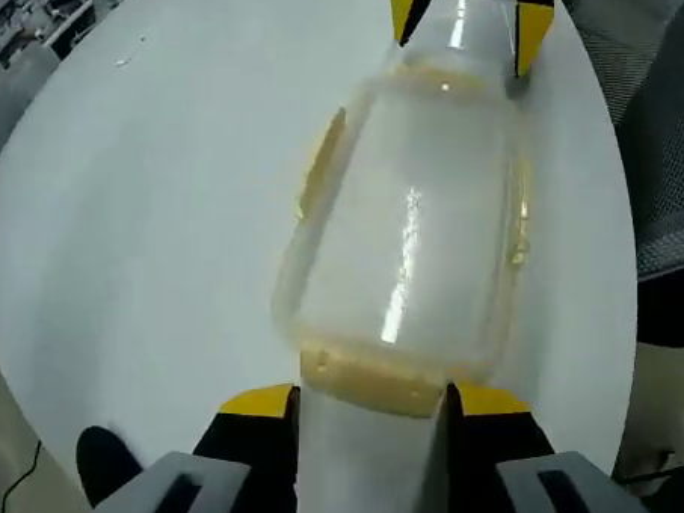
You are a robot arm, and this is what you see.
Compute the depth difference, the spot at (194,397) minus the spot at (338,507).
35 millimeters
In this picture, how far from the camera is the spot at (331,457)?
131 millimeters
How far from the spot at (323,299) is the spot at (338,507)?
108 millimeters
The spot at (337,204) or the spot at (412,334), which one's closer?
the spot at (412,334)
Estimate how far from the lens the spot at (242,383) is.
153 millimeters
I need to know if the spot at (323,299) is closer than 100 millimeters to the camera. Return a boolean.
false
Please compute the straight-line distance between the spot at (242,383) and the spot at (194,397).
36 millimeters
In three-dimensional space, how far apart are the spot at (337,204) and the spot at (412,334)?
79 millimeters
